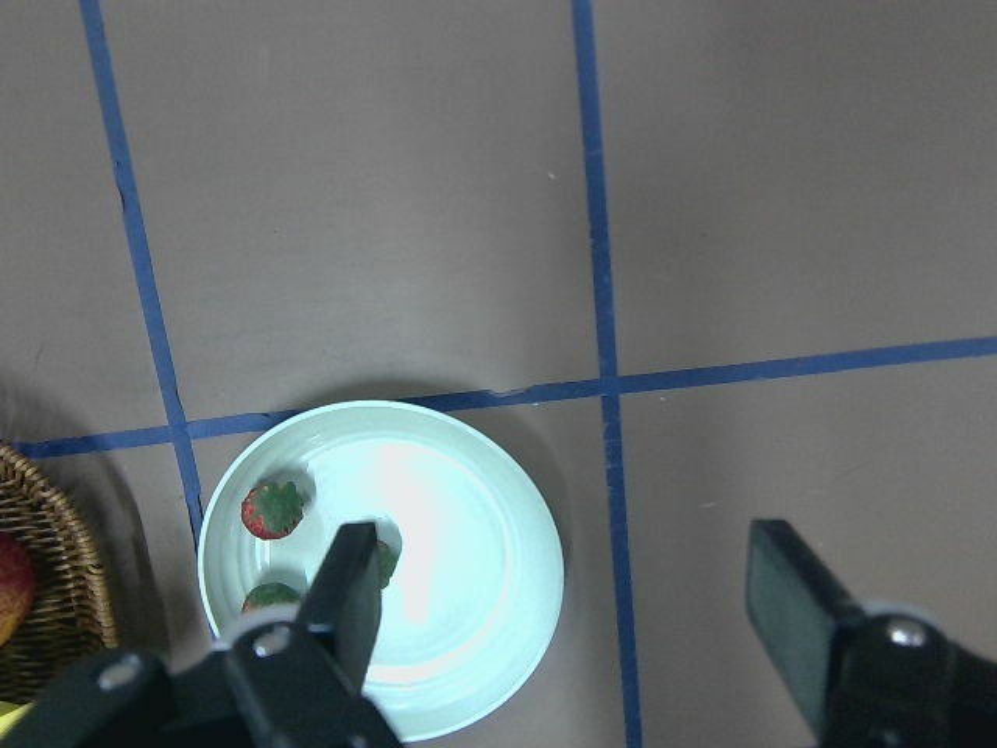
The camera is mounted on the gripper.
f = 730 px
How far would the fingers have to move in a straight line to touch the strawberry at [271, 507]? Round it.
The gap is 0.26 m.
